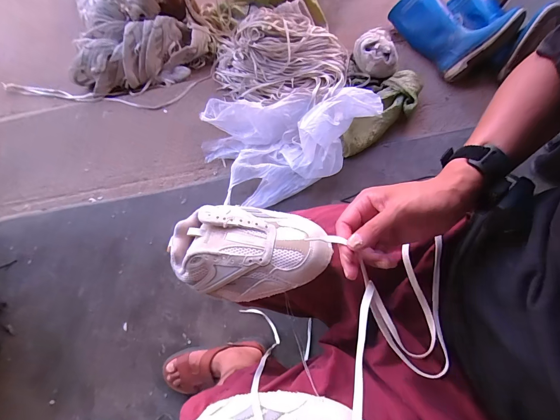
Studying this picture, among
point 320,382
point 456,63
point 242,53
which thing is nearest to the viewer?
point 320,382

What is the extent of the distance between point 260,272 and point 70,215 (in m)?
0.80

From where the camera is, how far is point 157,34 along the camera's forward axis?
0.97 metres

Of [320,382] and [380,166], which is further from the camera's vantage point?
[380,166]

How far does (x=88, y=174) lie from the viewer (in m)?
0.95

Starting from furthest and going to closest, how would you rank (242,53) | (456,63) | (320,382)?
(242,53)
(456,63)
(320,382)

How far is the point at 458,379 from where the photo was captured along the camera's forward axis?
1.137 feet

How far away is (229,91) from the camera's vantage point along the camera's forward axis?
0.99m

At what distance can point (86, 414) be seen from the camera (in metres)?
0.76

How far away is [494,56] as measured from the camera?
826mm

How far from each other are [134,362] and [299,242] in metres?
0.68

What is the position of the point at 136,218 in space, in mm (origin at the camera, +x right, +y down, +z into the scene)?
(-430, 27, 894)

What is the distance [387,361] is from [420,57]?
928 millimetres

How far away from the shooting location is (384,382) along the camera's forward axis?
0.37 metres

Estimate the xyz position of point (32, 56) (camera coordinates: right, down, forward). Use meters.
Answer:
(-0.887, -0.551, 1.071)

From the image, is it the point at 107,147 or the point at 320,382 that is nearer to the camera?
the point at 320,382

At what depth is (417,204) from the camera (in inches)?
11.33

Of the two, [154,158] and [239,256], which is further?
[154,158]

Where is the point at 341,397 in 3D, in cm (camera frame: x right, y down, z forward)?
(7.1, 21.7, 34.5)

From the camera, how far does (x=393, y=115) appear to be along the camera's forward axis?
33.26 inches

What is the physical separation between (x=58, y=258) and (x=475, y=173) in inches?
40.59

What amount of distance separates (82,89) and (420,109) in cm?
113.3

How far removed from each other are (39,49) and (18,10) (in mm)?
228
